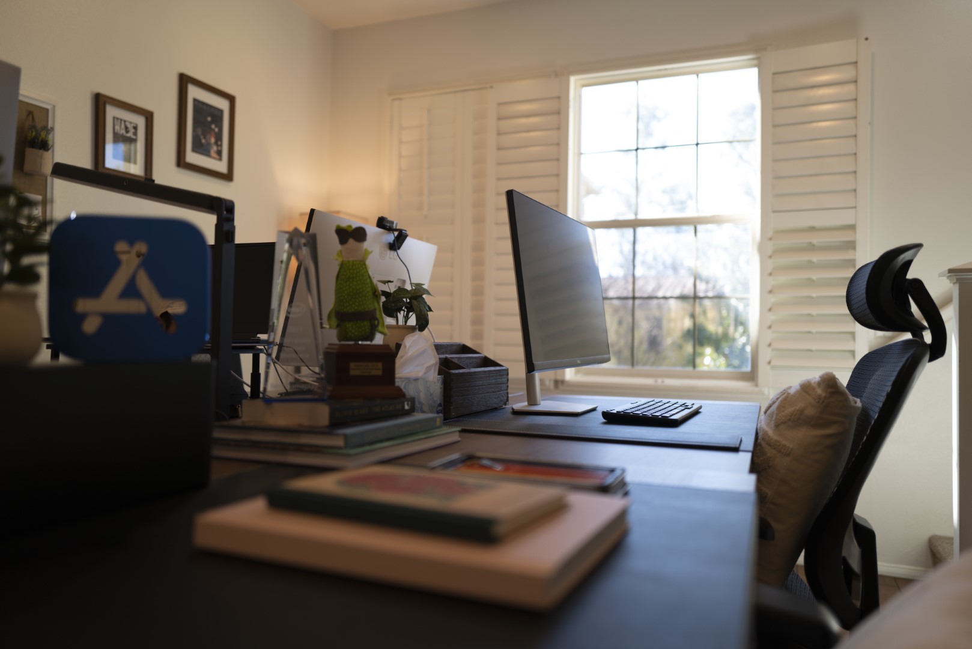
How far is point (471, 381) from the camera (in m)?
1.66
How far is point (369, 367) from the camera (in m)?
1.09
